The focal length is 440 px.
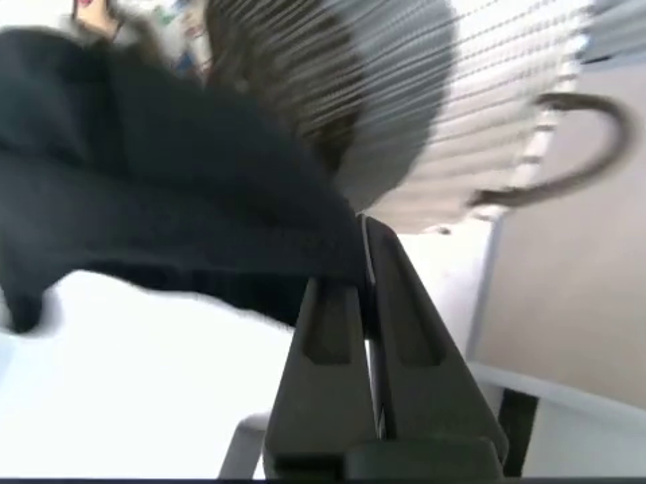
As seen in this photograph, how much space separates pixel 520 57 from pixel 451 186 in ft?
0.612

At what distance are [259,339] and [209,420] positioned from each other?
14.7 centimetres

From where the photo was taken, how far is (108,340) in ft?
1.945

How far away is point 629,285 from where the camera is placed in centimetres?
87.3

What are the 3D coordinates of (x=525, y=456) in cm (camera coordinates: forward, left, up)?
(107.0, -50.0, -53.0)

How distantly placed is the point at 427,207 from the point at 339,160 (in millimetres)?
271

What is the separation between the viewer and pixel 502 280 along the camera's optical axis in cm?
105.4

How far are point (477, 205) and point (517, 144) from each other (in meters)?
0.083

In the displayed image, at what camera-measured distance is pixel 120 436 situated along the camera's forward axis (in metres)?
0.613

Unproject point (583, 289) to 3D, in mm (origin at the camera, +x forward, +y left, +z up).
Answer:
(928, -556, -102)

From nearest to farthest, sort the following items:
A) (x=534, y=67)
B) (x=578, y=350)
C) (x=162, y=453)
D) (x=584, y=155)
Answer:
1. (x=534, y=67)
2. (x=162, y=453)
3. (x=578, y=350)
4. (x=584, y=155)

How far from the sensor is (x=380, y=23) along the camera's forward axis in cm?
59.8

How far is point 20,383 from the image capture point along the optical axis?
53.8cm

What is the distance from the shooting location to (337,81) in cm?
66.0

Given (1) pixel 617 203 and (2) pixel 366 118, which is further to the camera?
(1) pixel 617 203

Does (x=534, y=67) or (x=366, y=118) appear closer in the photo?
(x=534, y=67)

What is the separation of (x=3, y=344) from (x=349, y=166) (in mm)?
485

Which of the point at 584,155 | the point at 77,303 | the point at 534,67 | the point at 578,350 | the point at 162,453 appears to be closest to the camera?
the point at 534,67

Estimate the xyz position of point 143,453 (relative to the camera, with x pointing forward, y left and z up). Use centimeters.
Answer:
(63.4, 26.4, -31.2)

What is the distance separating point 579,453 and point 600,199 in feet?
1.881

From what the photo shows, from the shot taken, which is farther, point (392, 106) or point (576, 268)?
point (576, 268)

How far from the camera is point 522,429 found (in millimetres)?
1096

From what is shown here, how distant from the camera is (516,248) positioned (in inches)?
41.54
